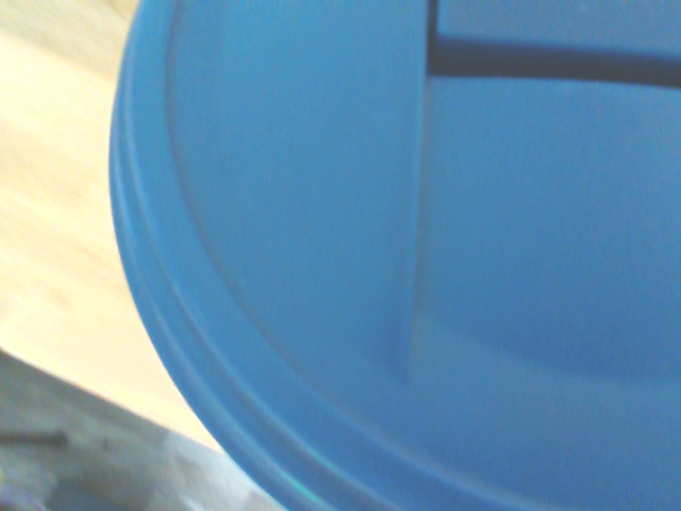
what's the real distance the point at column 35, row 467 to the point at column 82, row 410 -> 0.123 meters
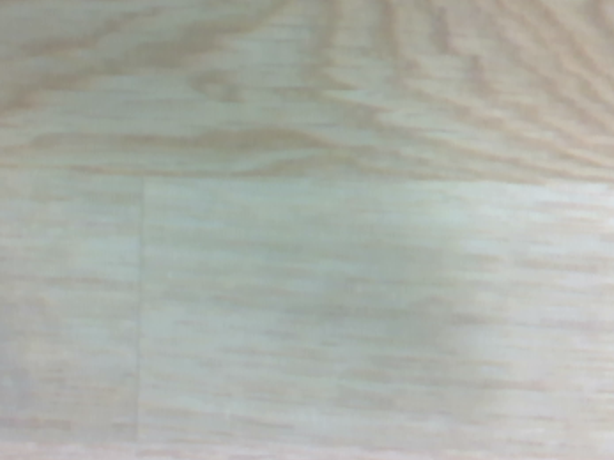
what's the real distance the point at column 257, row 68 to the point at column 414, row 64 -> 0.025 meters
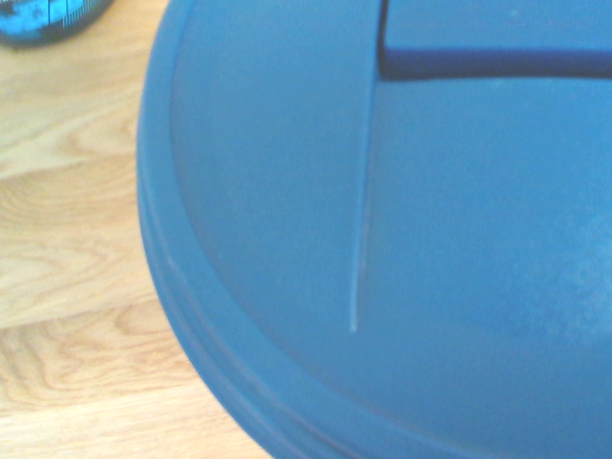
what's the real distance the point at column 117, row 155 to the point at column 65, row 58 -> 0.091 meters
